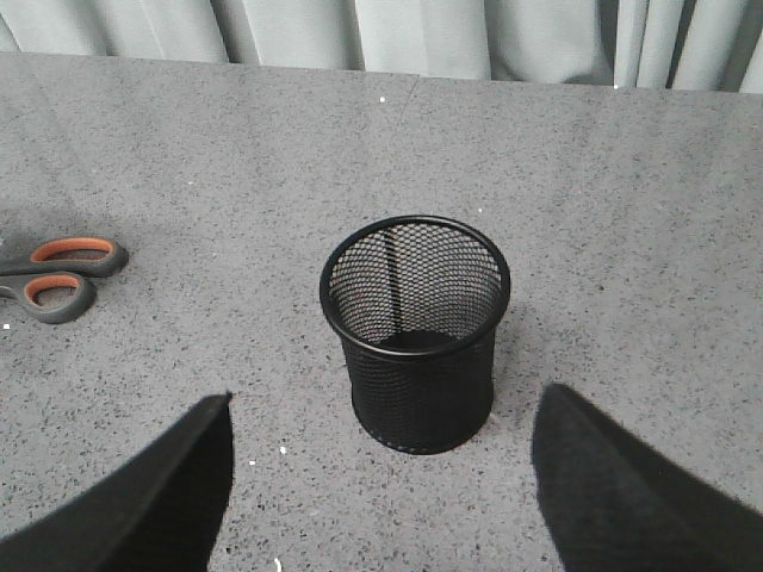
Does the scissors at pixel 49,268 appear on the left or right relative to the tool tip? Tell me briefly.
Confirmed: left.

Tool tip moves 600 millimeters along its heading. Still short of the scissors at pixel 49,268 afterwards?
No

